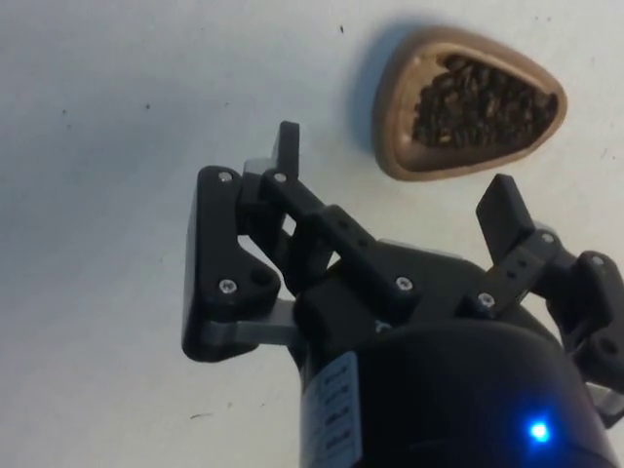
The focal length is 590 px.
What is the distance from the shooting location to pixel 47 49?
0.269 meters

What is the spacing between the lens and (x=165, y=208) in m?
0.327

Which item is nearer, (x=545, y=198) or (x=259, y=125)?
(x=259, y=125)

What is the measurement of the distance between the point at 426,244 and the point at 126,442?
0.271 meters

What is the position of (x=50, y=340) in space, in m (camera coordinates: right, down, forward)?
(-0.167, 0.061, 0.379)

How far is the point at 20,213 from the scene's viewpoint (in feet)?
1.048

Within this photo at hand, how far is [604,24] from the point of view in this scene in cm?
28.8

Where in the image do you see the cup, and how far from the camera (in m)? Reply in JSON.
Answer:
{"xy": [467, 102], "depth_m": 0.294}

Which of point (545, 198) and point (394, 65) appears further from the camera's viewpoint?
point (545, 198)

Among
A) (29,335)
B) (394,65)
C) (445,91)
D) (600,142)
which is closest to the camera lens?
(394,65)

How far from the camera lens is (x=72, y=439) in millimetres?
440

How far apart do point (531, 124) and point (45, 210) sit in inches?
10.10

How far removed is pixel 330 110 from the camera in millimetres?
301

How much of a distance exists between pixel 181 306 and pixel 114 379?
0.272ft

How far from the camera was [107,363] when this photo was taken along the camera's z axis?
1.299ft

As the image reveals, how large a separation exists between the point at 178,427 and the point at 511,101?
1.060ft

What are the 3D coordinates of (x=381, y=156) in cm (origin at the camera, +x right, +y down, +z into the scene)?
(3.4, -4.4, 29.6)

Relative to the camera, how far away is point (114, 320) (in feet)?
1.224
